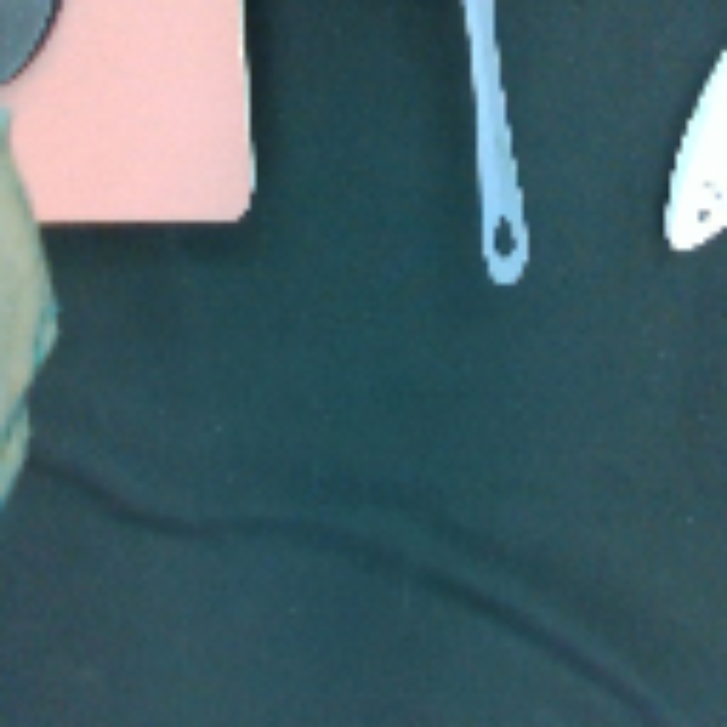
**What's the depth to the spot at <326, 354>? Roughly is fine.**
0.32 m

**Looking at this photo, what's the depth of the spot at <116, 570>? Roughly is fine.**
0.36 m

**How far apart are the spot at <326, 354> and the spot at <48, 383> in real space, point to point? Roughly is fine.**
0.13 m

